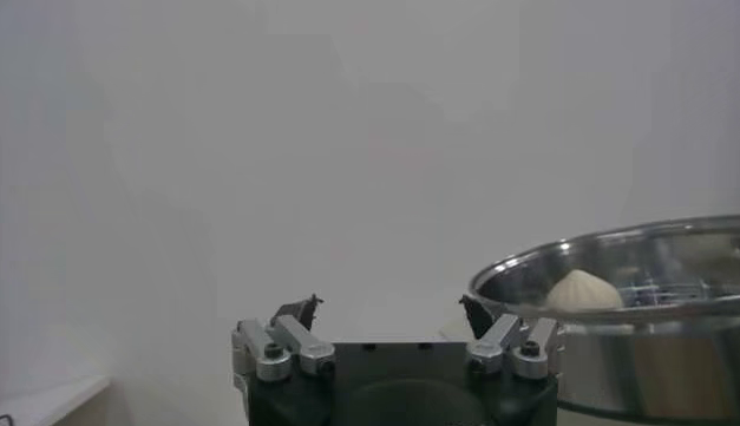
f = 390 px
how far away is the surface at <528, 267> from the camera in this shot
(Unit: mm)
455
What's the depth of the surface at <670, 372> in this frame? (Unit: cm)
22.0
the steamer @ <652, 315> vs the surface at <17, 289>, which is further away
surface at <17, 289>
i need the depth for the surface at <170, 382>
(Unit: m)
0.692
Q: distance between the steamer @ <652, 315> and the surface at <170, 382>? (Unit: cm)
74.5
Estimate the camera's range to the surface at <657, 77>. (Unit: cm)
71.5
